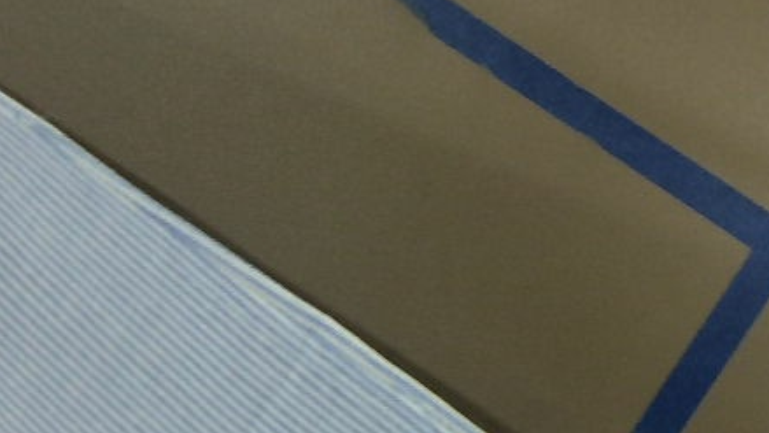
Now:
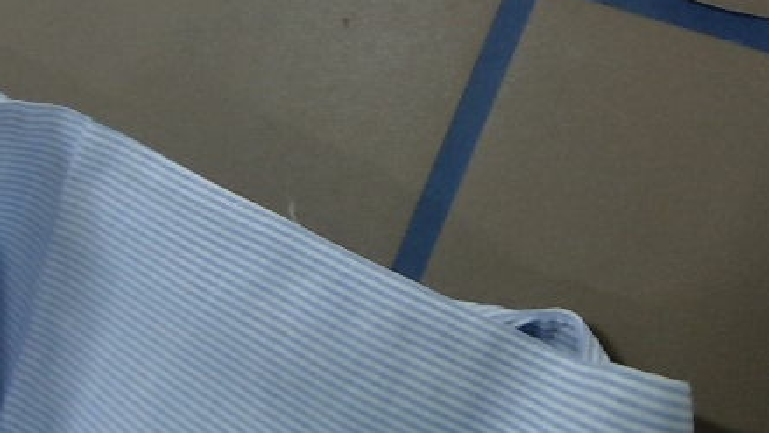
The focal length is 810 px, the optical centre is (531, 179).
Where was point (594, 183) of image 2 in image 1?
out of view
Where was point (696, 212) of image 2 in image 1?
out of view
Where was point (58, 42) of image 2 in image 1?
out of view
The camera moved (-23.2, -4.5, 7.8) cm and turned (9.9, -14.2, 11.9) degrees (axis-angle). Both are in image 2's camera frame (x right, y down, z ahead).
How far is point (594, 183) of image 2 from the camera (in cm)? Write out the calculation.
In image 1: out of view, so can't triangulate
Depth by eye ≈ 21.8 cm
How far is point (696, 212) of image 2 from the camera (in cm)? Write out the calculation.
In image 1: out of view, so can't triangulate
Depth by eye ≈ 20.8 cm
